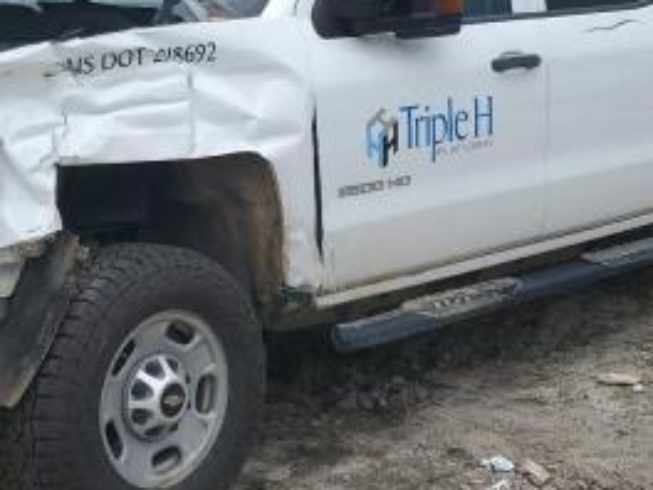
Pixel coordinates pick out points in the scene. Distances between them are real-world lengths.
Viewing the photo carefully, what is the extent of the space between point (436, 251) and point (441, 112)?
1.65 ft

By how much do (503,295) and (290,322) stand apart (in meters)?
0.92

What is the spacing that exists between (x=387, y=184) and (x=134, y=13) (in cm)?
103

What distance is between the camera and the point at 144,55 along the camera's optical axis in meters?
4.04

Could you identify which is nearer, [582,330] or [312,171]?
[312,171]

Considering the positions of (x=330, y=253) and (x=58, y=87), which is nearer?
(x=58, y=87)

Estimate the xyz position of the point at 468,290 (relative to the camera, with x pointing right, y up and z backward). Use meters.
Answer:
(0.52, -0.17, -5.22)

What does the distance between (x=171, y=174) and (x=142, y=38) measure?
557mm

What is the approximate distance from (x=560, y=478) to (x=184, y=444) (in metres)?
1.35

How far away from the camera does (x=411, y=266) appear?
16.5ft

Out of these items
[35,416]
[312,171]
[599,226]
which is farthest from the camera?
[599,226]

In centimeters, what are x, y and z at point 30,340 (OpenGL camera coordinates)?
(-81, -26, -383)

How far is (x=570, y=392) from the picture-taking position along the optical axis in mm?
5716

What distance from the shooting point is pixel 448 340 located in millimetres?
6348

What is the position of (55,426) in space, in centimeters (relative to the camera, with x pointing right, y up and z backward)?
(-73, -49, -380)

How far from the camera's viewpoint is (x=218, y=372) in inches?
168

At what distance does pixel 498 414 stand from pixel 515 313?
1467 mm

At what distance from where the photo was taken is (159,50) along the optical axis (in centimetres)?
408

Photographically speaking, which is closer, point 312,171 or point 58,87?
point 58,87

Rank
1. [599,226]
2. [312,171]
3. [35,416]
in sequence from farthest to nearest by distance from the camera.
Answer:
[599,226] > [312,171] > [35,416]

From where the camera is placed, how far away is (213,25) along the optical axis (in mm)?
4259

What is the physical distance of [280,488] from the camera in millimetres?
4694

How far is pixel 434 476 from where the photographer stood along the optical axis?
4.81 metres
